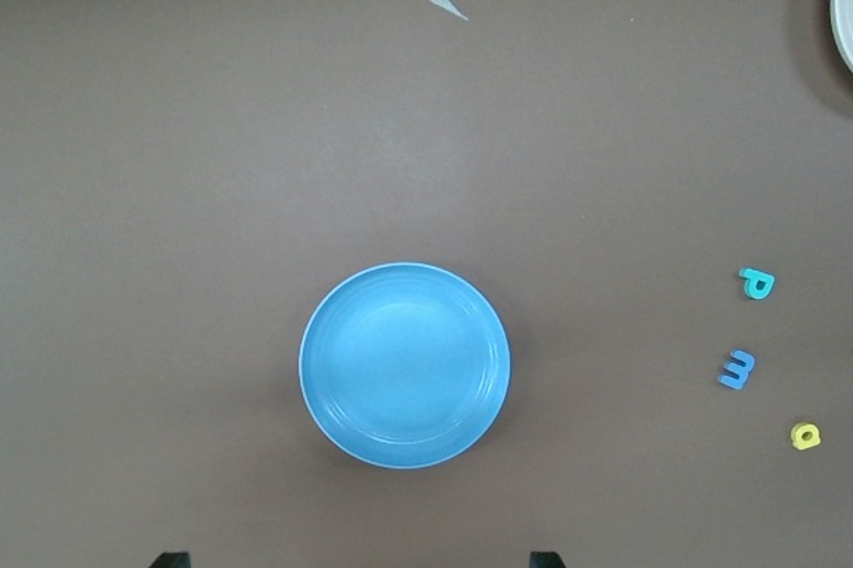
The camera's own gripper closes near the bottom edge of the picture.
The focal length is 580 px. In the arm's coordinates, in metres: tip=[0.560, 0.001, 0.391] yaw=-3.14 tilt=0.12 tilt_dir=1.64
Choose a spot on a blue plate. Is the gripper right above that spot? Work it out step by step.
Blue plate: at (404, 360)
Going straight down, the gripper lands at: (383, 329)
Gap right in the picture ≈ 0.019 m
Gap up in the picture ≈ -0.030 m
Picture right, in the arm's axes = (cos(yaw), sin(yaw)) = (cos(-3.14), sin(-3.14)) = (-1.000, -0.002)
Picture up, in the arm's axes = (-sin(yaw), cos(yaw)) = (0.002, -1.000)
Move = gap right × picture right + gap up × picture up = 0.019 × (-1.000, -0.002) + (-0.030) × (0.002, -1.000) = (-0.019, 0.030) m
New position = tip + move = (0.560, 0.001) + (-0.019, 0.030) = (0.541, 0.031) m
Distance to move = √((-0.019)² + 0.030²) = 0.036 m
Lined up (within 0.02 m)? 0.036 ≥ 0.02, so no
